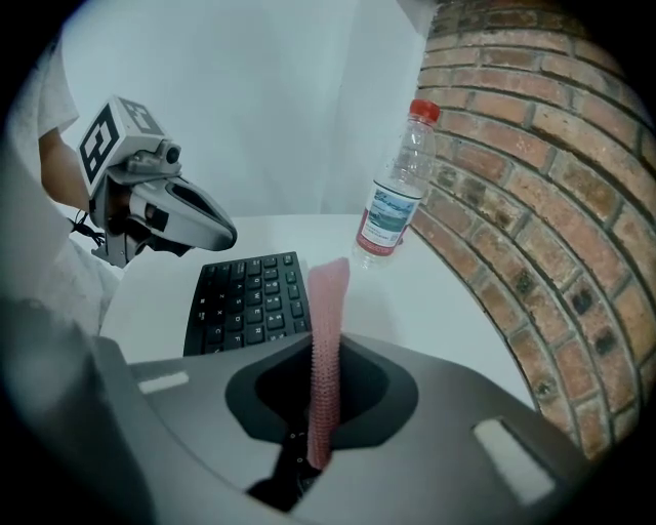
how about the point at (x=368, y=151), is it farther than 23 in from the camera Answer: No.
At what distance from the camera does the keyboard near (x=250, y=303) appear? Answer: 5.6 in.
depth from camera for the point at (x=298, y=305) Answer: 5.8 in.
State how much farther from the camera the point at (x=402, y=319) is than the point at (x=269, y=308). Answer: 1.7 in.
